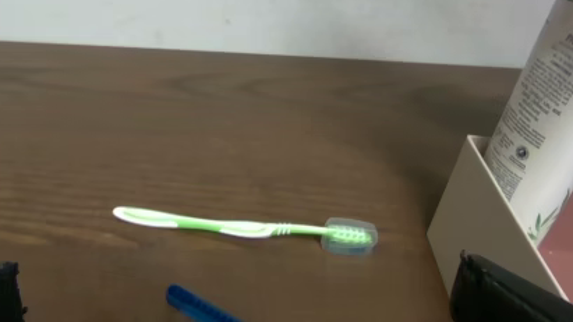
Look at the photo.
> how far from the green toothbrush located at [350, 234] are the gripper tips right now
Approximately 24.0 cm.
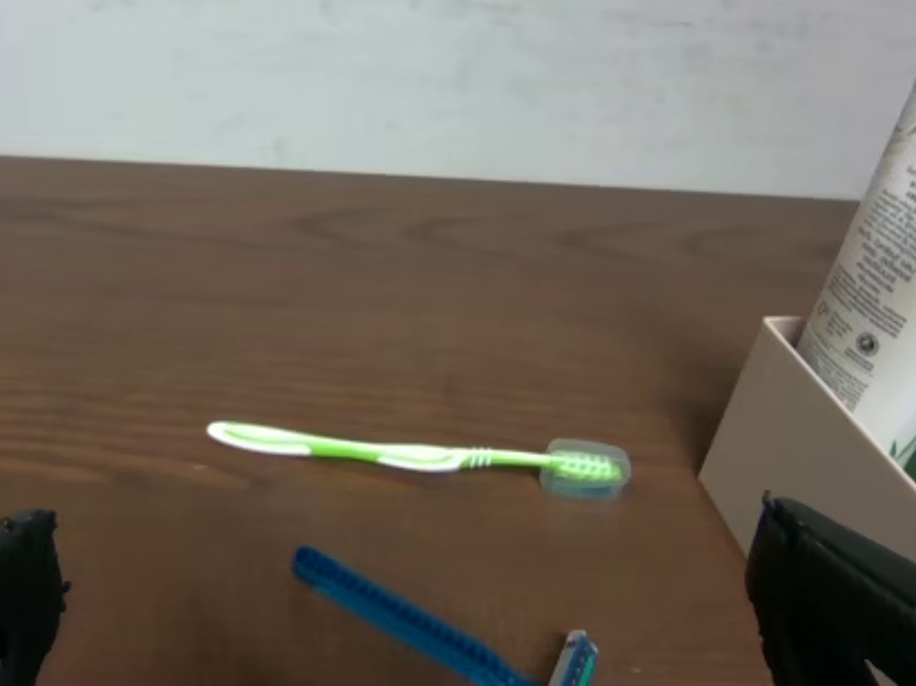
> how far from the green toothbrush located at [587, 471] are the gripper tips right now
Approximately 23.9 cm.
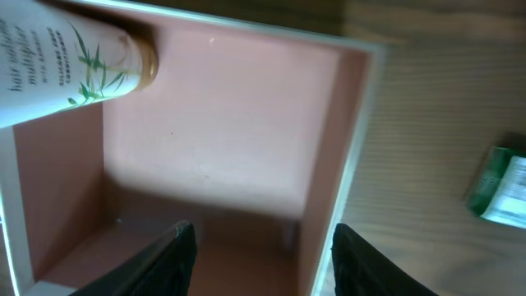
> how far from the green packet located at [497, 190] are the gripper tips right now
Approximately 20.1 cm.
